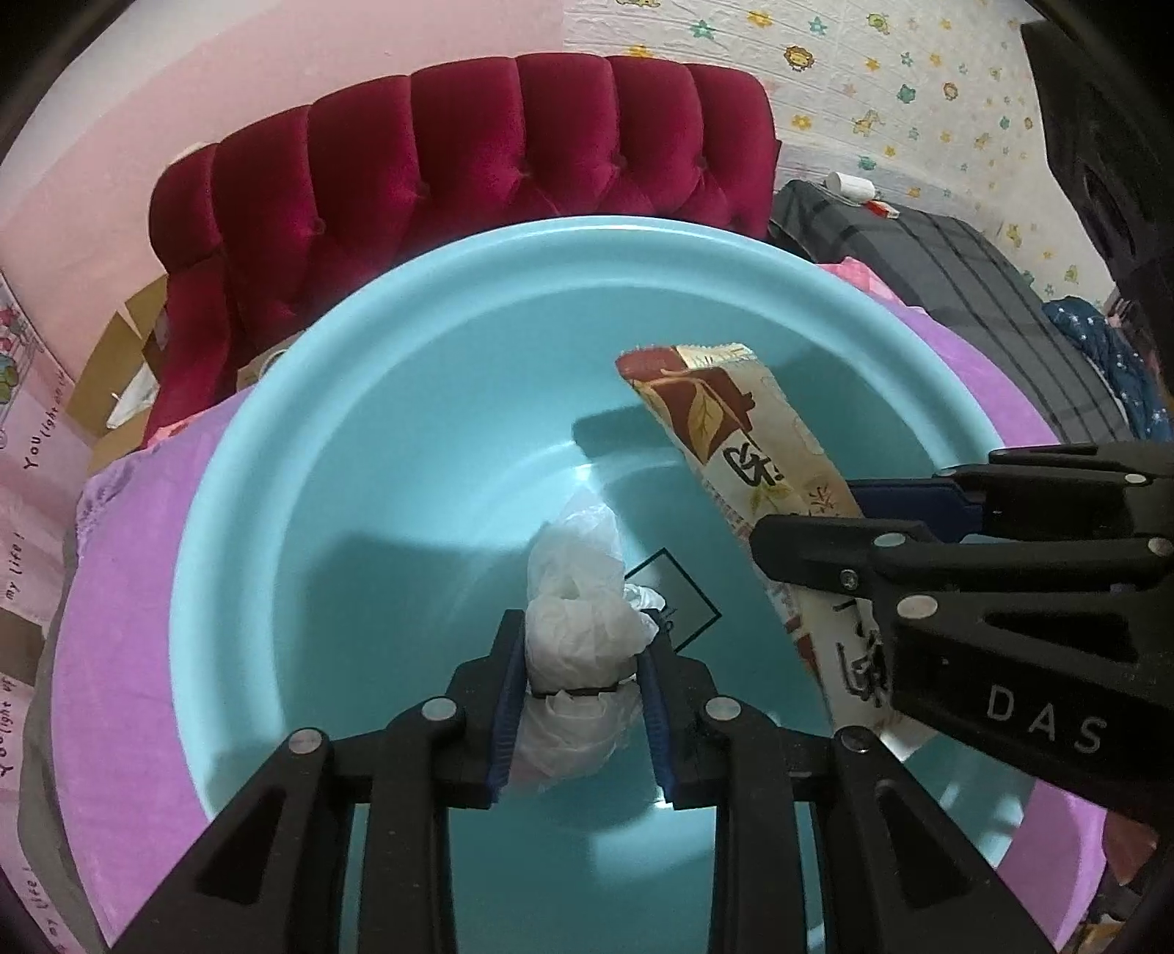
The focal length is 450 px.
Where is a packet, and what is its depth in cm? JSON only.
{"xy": [720, 418], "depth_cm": 13.0}
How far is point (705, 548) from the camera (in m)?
0.190
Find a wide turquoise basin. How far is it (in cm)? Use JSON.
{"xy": [366, 410], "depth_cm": 14.2}
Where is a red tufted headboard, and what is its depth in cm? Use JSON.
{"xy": [478, 161], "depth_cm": 58.0}
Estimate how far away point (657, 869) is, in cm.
11.8
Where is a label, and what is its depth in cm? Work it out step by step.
Pixel: (682, 601)
Edge pixels: (642, 561), (701, 634)
Size in the image = sqrt((701 - 642)^2 + (634 - 561)^2) = 94 px
Real size: about 3.9 cm
Distance = focal length * real size / size in the image = 450 * 3.9 / 94 = 18.7 cm
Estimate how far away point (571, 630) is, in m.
0.100
